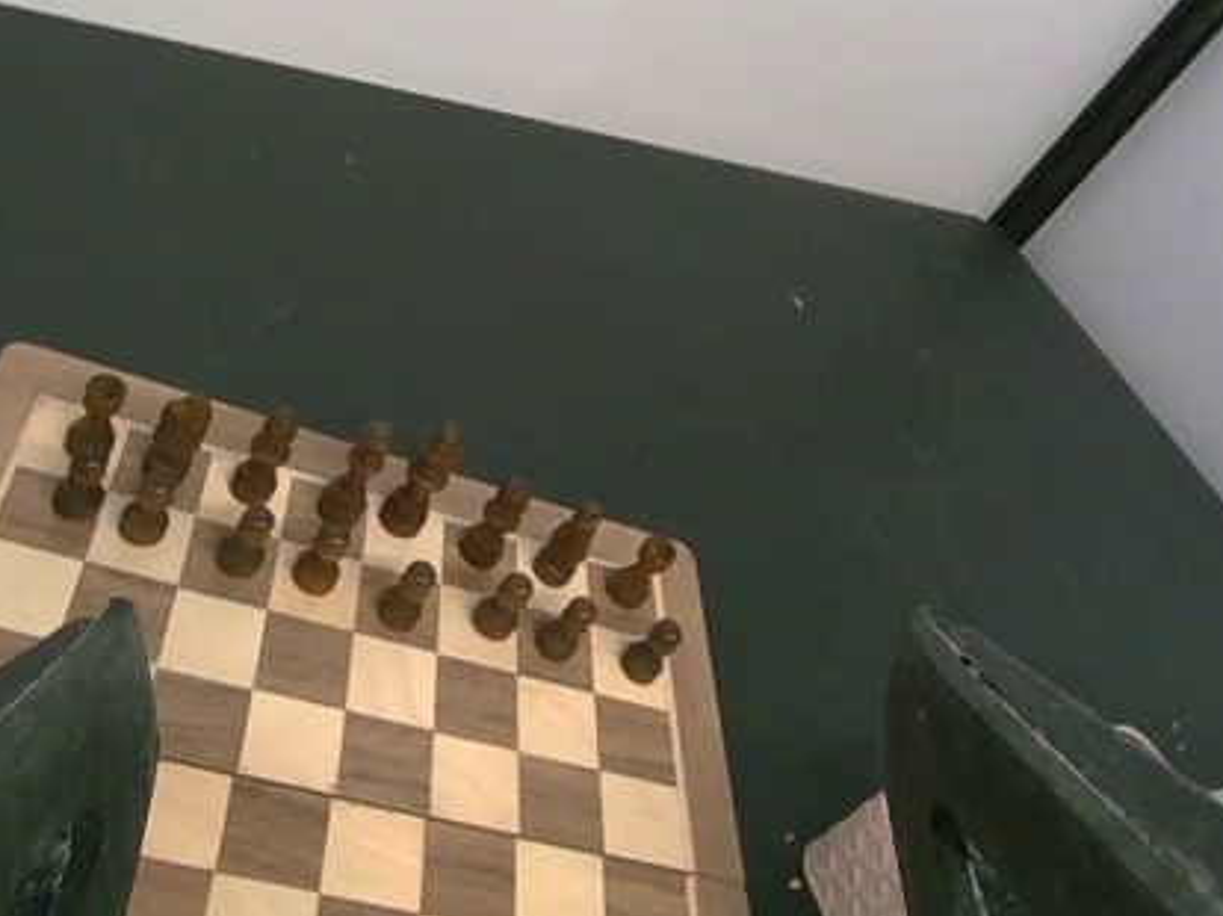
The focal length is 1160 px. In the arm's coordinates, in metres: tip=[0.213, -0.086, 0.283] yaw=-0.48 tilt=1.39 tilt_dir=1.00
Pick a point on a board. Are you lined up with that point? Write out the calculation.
Board: at (429, 808)
Spot straight below the gripper: below the picture
Error right in the picture ≈ 0.084 m
Error up in the picture ≈ 0.131 m
Picture right, in the arm's axes = (cos(yaw), sin(yaw)) = (cos(-0.48), sin(-0.48)) = (0.887, -0.462)
Picture up, in the arm's axes = (-sin(yaw), cos(yaw)) = (0.462, 0.887)
Move = error right × picture right + error up × picture up = 0.084 × (0.887, -0.462) + 0.131 × (0.462, 0.887) = (0.135, 0.077) m
New position = tip + move = (0.213, -0.086) + (0.135, 0.077) = (0.348, -0.009) m
Length of the move = √(0.135² + 0.077²) = 0.155 m
Lined up (within 0.02 m)? 0.155 ≥ 0.02, so no
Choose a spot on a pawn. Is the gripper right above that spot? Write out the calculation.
Pawn: at (559, 633)
Spot straight below the gripper: below the picture
Error right in the picture ≈ 0.124 m
Error up in the picture ≈ 0.199 m
Picture right, in the arm's axes = (cos(yaw), sin(yaw)) = (cos(-0.48), sin(-0.48)) = (0.887, -0.462)
Picture up, in the arm's axes = (-sin(yaw), cos(yaw)) = (0.462, 0.887)
Move = error right × picture right + error up × picture up = 0.124 × (0.887, -0.462) + 0.199 × (0.462, 0.887) = (0.202, 0.119) m
New position = tip + move = (0.213, -0.086) + (0.202, 0.119) = (0.415, 0.033) m
Length of the move = √(0.202² + 0.119²) = 0.234 m
Lined up (within 0.02 m)? 0.234 ≥ 0.02, so no
